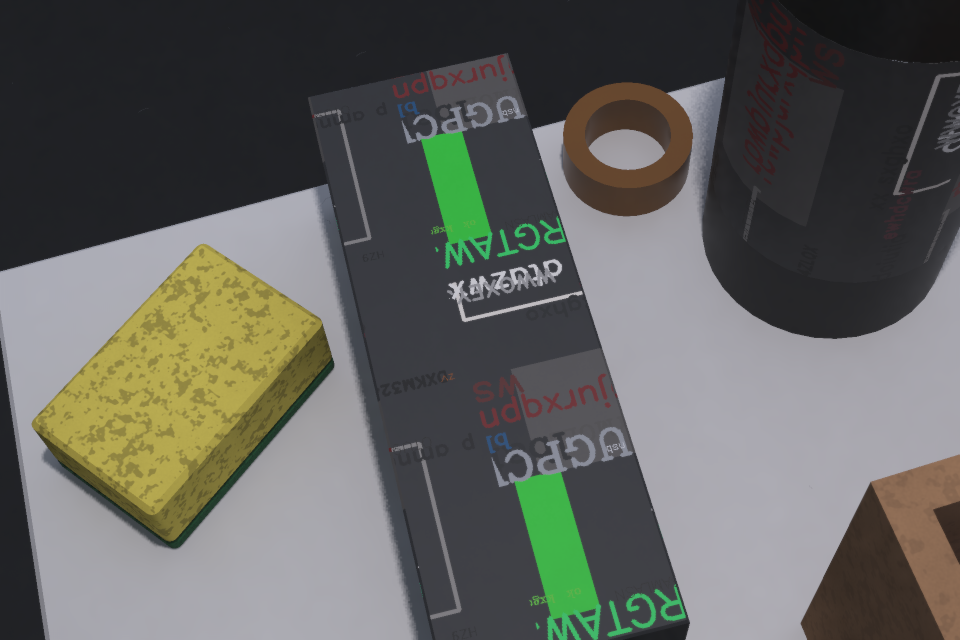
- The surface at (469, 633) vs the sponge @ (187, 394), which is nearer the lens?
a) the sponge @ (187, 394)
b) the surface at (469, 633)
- b)
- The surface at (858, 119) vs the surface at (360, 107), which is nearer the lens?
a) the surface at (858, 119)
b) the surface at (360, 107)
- a)
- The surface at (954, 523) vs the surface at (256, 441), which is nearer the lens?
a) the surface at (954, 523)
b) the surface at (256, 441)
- a)
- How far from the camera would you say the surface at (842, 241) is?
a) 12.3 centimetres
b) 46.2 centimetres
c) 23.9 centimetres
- b)
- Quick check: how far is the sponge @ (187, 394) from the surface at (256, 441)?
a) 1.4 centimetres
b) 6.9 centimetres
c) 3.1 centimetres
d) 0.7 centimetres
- c)
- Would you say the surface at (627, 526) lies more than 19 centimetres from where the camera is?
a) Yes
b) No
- a)
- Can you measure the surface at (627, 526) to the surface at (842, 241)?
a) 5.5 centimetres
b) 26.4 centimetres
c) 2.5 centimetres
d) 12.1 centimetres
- d)
